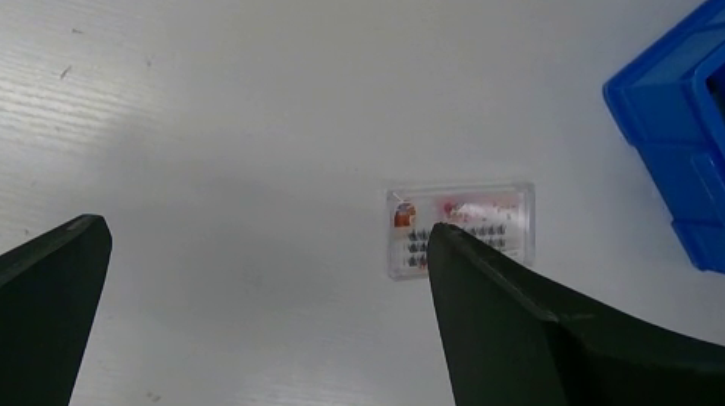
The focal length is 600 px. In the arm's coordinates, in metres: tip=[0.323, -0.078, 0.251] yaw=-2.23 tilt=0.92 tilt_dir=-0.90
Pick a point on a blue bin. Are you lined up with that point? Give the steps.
Blue bin: at (690, 100)
Spot straight below the gripper: (166, 191)
Error right in the image ≈ 0.339 m
Error up in the image ≈ 0.063 m
Image right, in the arm's axes = (cos(yaw), sin(yaw)) = (cos(-2.23), sin(-2.23)) = (-0.612, -0.790)
Image up, in the arm's axes = (-sin(yaw), cos(yaw)) = (0.790, -0.612)
Move = error right × image right + error up × image up = 0.339 × (-0.612, -0.790) + 0.063 × (0.790, -0.612) = (-0.158, -0.306) m
New position = tip + move = (0.323, -0.078) + (-0.158, -0.306) = (0.165, -0.384) m
Distance to move = √((-0.158)² + (-0.306)²) = 0.344 m
Lined up (within 0.02 m)? 0.344 ≥ 0.02, so no
